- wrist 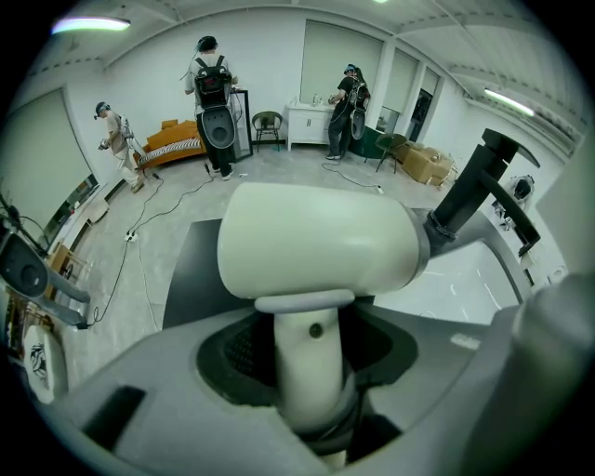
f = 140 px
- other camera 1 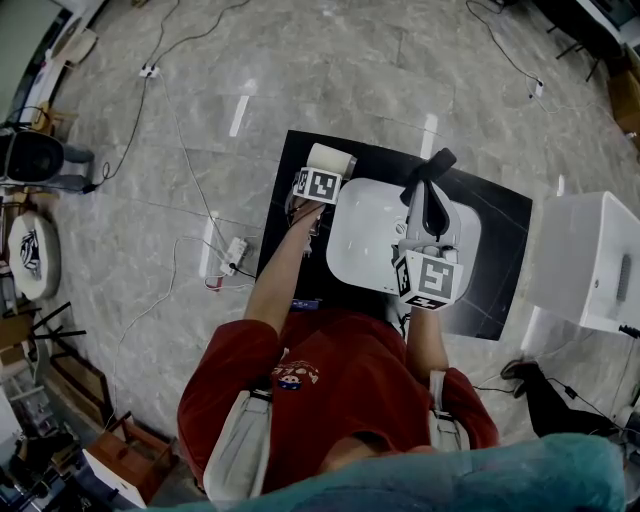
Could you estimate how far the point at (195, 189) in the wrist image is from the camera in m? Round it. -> 1.5 m
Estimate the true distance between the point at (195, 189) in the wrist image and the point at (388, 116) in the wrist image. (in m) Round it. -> 4.6 m
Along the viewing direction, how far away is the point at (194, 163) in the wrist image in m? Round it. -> 2.0 m
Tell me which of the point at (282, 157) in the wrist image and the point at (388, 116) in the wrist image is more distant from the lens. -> the point at (388, 116) in the wrist image
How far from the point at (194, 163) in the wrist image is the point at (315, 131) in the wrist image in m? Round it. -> 2.3 m
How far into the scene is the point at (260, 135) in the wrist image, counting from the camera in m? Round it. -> 2.4 m
